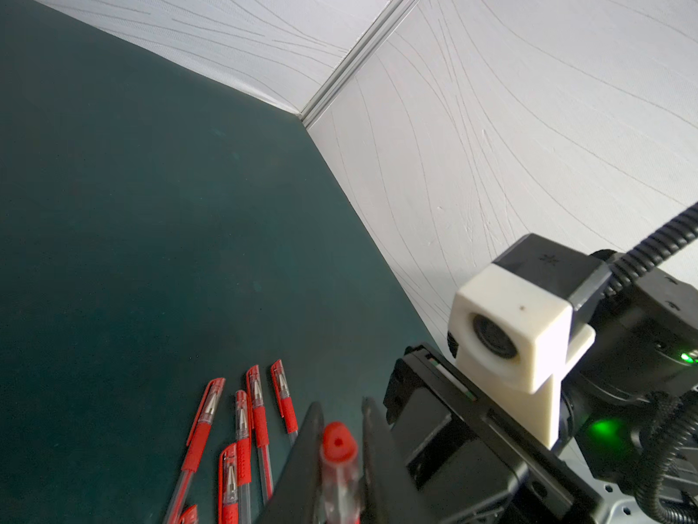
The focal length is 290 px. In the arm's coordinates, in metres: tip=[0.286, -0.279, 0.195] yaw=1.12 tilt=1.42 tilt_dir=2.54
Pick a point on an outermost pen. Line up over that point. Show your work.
Outermost pen: pixel (200, 430)
Spot straight below the gripper: (133, 517)
Gap right in the image ≈ 0.019 m
Gap up in the image ≈ 0.049 m
Image right, in the arm's axes = (cos(yaw), sin(yaw)) = (cos(1.12), sin(1.12)) = (0.436, 0.900)
Image up, in the arm's axes = (-sin(yaw), cos(yaw)) = (-0.900, 0.436)
Move = gap right * image right + gap up * image up = 0.019 * (0.436, 0.900) + 0.049 * (-0.900, 0.436) = (-0.036, 0.038) m
New position = tip + move = (0.286, -0.279) + (-0.036, 0.038) = (0.250, -0.241) m
Distance to move = sqrt((-0.036)^2 + 0.038^2) = 0.052 m
Lined up before the move (within 0.02 m)? 0.052 >= 0.02, so no
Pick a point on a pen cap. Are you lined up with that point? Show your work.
Pen cap: pixel (340, 450)
Spot straight below the gripper: (133, 517)
Gap right in the image ≈ -0.013 m, after correcting for the viewing angle (in raw pixels, the point is right of the landing spot)
Gap up in the image ≈ -0.014 m, after correcting for the viewing angle (in raw pixels, the point is above the landing spot)
Image right, in the arm's axes = (cos(yaw), sin(yaw)) = (cos(1.12), sin(1.12)) = (0.436, 0.900)
Image up, in the arm's axes = (-sin(yaw), cos(yaw)) = (-0.900, 0.436)
Move = gap right * image right + gap up * image up = -0.013 * (0.436, 0.900) + (-0.014) * (-0.900, 0.436) = (0.007, -0.018) m
New position = tip + move = (0.286, -0.279) + (0.007, -0.018) = (0.293, -0.297) m
Distance to move = sqrt(0.007^2 + (-0.018)^2) = 0.019 m
Lined up (within 0.02 m)? 0.019 < 0.02, so yes
